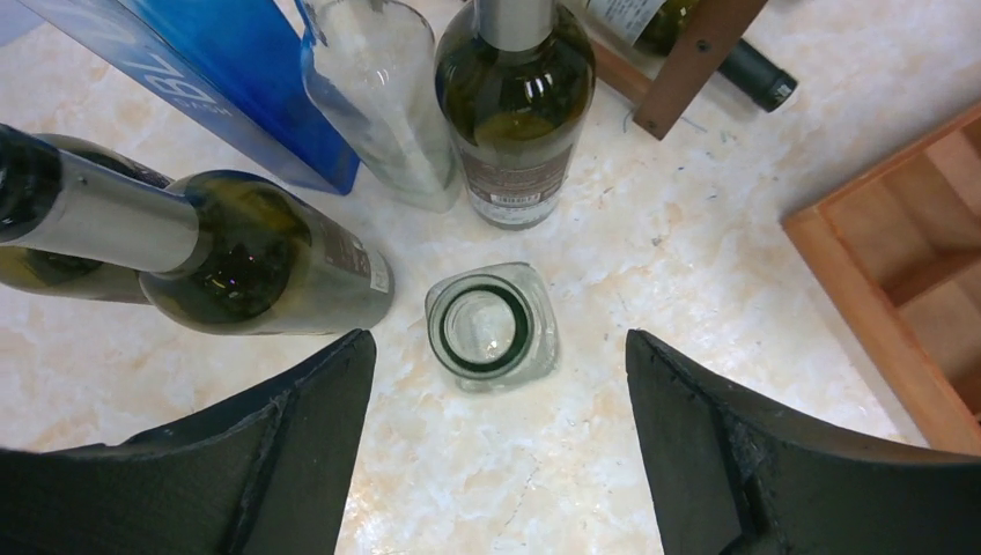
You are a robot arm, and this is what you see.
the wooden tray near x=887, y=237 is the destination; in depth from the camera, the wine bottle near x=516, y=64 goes farther
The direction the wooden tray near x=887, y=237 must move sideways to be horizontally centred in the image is left.
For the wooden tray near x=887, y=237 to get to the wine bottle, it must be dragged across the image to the left.
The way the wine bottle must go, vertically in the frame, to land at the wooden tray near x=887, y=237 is down.
